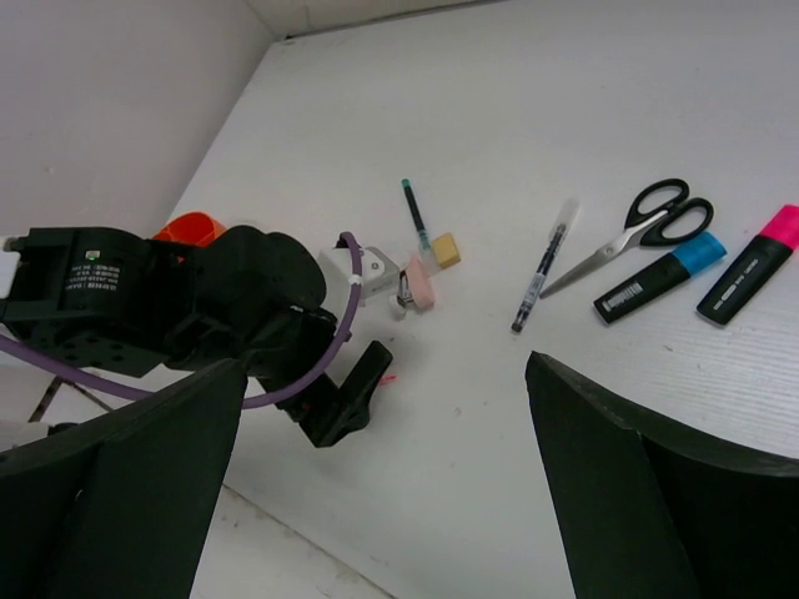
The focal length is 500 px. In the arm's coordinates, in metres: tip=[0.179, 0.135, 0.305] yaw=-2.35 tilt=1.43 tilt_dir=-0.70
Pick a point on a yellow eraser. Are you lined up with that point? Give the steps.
Yellow eraser: at (445, 248)
Going straight down, the gripper lands at: (575, 501)
Gap right in the image ≈ -0.083 m
Gap up in the image ≈ 0.249 m
Image right, in the arm's axes = (cos(yaw), sin(yaw)) = (cos(-2.35), sin(-2.35)) = (-0.703, -0.711)
Image up, in the arm's axes = (-sin(yaw), cos(yaw)) = (0.711, -0.703)
Move = gap right × image right + gap up × image up = -0.083 × (-0.703, -0.711) + 0.249 × (0.711, -0.703) = (0.235, -0.116) m
Goal = tip + move = (0.179, 0.135) + (0.235, -0.116) = (0.414, 0.019) m
Distance to move = √(0.235² + (-0.116)²) = 0.262 m
Lined up (within 0.02 m)? 0.262 ≥ 0.02, so no
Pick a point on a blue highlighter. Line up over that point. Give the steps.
Blue highlighter: at (700, 252)
Going straight down, the gripper lands at: (575, 501)
Gap right in the image ≈ 0.132 m
Gap up in the image ≈ 0.170 m
Image right, in the arm's axes = (cos(yaw), sin(yaw)) = (cos(-2.35), sin(-2.35)) = (-0.703, -0.711)
Image up, in the arm's axes = (-sin(yaw), cos(yaw)) = (0.711, -0.703)
Move = gap right × image right + gap up × image up = 0.132 × (-0.703, -0.711) + 0.170 × (0.711, -0.703) = (0.028, -0.213) m
Goal = tip + move = (0.179, 0.135) + (0.028, -0.213) = (0.207, -0.078) m
Distance to move = √(0.028² + (-0.213)²) = 0.215 m
Lined up before moving (within 0.02 m)? 0.215 ≥ 0.02, so no
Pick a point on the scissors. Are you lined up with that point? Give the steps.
Scissors: at (644, 227)
Going straight down, the gripper lands at: (575, 501)
Gap right in the image ≈ 0.100 m
Gap up in the image ≈ 0.213 m
Image right, in the arm's axes = (cos(yaw), sin(yaw)) = (cos(-2.35), sin(-2.35)) = (-0.703, -0.711)
Image up, in the arm's axes = (-sin(yaw), cos(yaw)) = (0.711, -0.703)
Move = gap right × image right + gap up × image up = 0.100 × (-0.703, -0.711) + 0.213 × (0.711, -0.703) = (0.081, -0.221) m
Goal = tip + move = (0.179, 0.135) + (0.081, -0.221) = (0.260, -0.086) m
Distance to move = √(0.081² + (-0.221)²) = 0.235 m
Lined up (within 0.02 m)? 0.235 ≥ 0.02, so no
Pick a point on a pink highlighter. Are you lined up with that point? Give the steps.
Pink highlighter: at (772, 246)
Going straight down, the gripper lands at: (575, 501)
Gap right in the image ≈ 0.176 m
Gap up in the image ≈ 0.160 m
Image right, in the arm's axes = (cos(yaw), sin(yaw)) = (cos(-2.35), sin(-2.35)) = (-0.703, -0.711)
Image up, in the arm's axes = (-sin(yaw), cos(yaw)) = (0.711, -0.703)
Move = gap right × image right + gap up × image up = 0.176 × (-0.703, -0.711) + 0.160 × (0.711, -0.703) = (-0.010, -0.238) m
Goal = tip + move = (0.179, 0.135) + (-0.010, -0.238) = (0.169, -0.103) m
Distance to move = √((-0.010)² + (-0.238)²) = 0.238 m
Lined up (within 0.02 m)? 0.238 ≥ 0.02, so no
